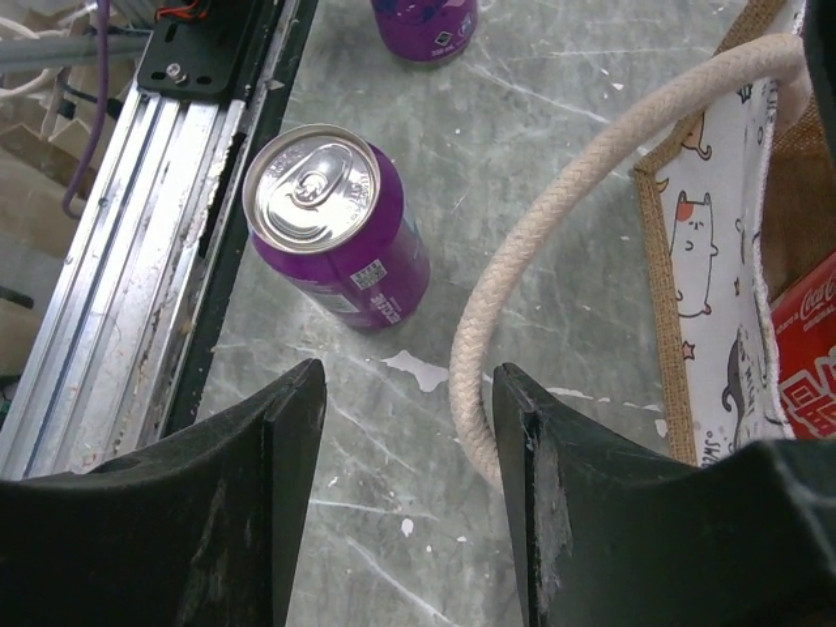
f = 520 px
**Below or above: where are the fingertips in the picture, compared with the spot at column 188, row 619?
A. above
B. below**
A

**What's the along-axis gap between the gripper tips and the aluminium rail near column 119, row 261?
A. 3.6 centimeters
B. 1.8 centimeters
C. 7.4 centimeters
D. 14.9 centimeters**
D

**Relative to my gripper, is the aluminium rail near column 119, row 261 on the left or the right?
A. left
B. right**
A

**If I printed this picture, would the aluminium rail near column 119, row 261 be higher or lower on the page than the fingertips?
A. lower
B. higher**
B

